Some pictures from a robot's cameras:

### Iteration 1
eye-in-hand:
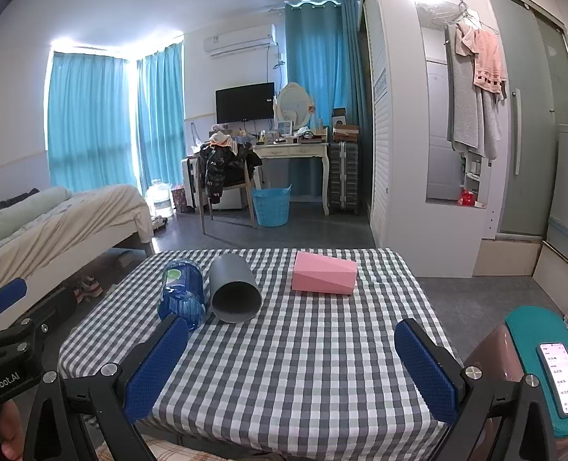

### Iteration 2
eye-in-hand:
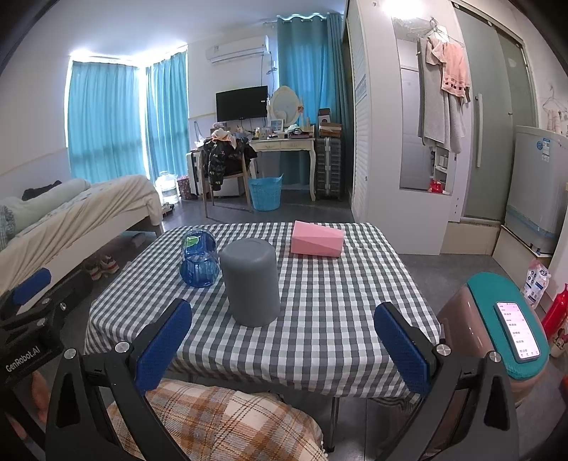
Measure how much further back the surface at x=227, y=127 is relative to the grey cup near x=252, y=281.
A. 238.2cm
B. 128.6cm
A
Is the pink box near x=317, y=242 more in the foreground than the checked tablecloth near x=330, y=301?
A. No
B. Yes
A
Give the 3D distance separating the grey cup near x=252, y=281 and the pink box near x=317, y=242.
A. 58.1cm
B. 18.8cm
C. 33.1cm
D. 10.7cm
B
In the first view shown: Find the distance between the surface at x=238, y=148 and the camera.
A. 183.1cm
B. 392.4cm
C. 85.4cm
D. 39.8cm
A
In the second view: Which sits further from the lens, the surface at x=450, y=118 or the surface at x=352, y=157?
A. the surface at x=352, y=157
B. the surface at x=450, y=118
A
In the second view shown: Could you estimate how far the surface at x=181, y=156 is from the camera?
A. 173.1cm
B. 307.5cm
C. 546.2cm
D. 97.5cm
B
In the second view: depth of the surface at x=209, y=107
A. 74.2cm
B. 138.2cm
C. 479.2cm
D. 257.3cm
D
